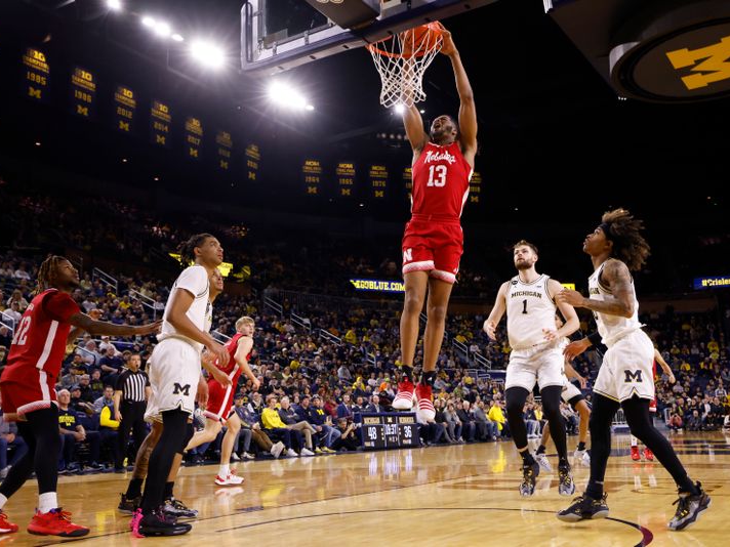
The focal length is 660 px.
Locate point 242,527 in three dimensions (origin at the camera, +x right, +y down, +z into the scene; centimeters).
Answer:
(-93, 193, 505)

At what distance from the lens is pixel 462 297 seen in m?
32.9

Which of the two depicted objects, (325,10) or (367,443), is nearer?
(325,10)

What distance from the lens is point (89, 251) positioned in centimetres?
2211

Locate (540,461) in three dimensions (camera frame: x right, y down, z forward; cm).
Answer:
(218, 234, 826)

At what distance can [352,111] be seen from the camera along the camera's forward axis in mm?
27779

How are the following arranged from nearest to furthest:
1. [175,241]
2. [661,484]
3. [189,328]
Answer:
[189,328]
[661,484]
[175,241]

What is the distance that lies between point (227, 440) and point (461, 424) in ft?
38.7

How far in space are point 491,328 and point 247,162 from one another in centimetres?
2358

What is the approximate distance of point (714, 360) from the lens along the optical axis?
27536 millimetres

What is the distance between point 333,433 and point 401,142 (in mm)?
19221

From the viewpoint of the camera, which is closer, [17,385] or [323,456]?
[17,385]

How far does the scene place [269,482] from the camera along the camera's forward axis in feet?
27.6

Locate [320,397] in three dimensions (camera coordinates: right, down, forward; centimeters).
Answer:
(-106, 295, 1573)

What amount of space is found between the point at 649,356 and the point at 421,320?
24.6 m

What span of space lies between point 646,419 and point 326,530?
8.27 feet

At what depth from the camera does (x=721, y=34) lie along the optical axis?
556 centimetres

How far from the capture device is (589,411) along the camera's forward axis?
9.36m

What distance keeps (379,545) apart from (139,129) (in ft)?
70.9

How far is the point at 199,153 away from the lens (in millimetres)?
25845

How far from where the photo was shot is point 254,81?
24.0m

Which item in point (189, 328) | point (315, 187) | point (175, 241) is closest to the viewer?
point (189, 328)

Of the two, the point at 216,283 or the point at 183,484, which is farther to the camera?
the point at 183,484
